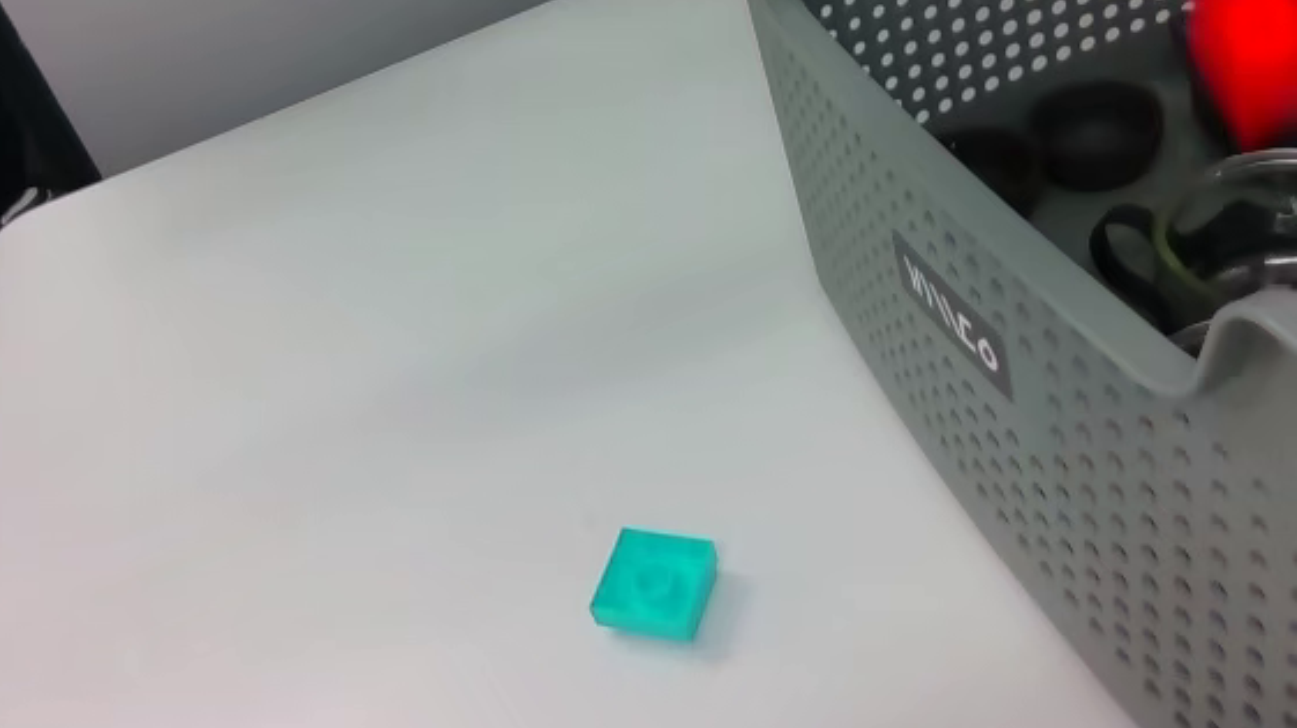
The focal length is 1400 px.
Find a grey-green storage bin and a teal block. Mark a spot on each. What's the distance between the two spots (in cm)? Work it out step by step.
Grey-green storage bin: pixel (923, 5), depth ~ 51.0 cm
Teal block: pixel (657, 583), depth ~ 42.8 cm
Offset in the image plane ~ 21.3 cm
Depth offset = 51.0 - 42.8 = 8.2 cm
Total distance = sqrt(offset in the image plane**2 + depth offset**2) = sqrt(21.3**2 + 8.2**2) = 22.8 cm
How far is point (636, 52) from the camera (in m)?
0.695
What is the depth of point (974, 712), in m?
0.377
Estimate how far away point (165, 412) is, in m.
0.576
